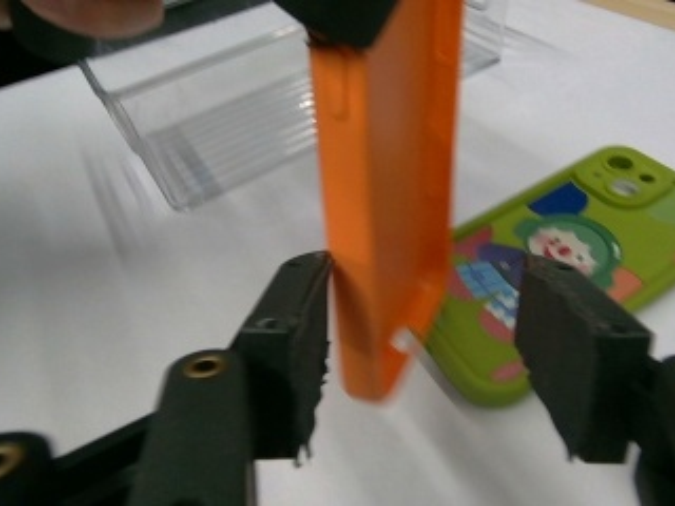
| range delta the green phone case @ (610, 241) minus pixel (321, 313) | 10.2 cm |
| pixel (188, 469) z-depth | 5.0 cm |
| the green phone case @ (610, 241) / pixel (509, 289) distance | 5.3 cm |
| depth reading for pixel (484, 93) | 30.2 cm |
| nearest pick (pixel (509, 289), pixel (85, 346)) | Pixel (509, 289) |
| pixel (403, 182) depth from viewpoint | 13.3 cm |
